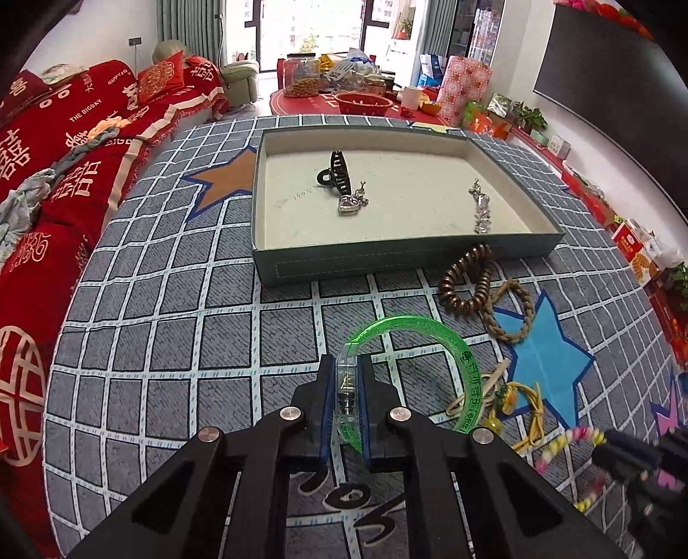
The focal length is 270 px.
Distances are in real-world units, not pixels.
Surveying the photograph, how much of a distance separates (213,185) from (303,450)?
274 mm

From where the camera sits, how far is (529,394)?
0.139 meters

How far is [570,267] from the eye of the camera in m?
0.222

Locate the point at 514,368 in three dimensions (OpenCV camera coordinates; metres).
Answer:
(0.116, 0.051, 0.152)

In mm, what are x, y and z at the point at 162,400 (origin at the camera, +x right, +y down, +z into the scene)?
(-110, 63, 121)

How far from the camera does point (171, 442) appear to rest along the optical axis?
4.26 inches

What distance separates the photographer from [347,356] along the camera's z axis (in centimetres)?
12.8

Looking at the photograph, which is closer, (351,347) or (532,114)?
(351,347)

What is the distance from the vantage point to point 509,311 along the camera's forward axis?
0.179m

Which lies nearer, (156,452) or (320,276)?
(156,452)

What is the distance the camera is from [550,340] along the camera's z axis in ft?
0.547

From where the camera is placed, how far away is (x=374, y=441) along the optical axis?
0.068m

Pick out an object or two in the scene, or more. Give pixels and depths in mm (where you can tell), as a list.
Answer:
- green plastic bangle [456,344]
- braided rope bracelet [512,310]
- silver heart pendant [351,204]: 218 mm
- grey-green tray [387,262]: 178 mm
- crystal charm [482,207]: 240 mm
- brown spiral hair tie [467,280]

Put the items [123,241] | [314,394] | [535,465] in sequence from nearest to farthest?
[314,394], [535,465], [123,241]

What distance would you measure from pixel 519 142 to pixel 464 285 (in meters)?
2.271

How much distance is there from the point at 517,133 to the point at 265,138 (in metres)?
2.291

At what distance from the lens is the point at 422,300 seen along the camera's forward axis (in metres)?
0.178

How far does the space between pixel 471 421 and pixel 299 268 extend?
13.2 cm
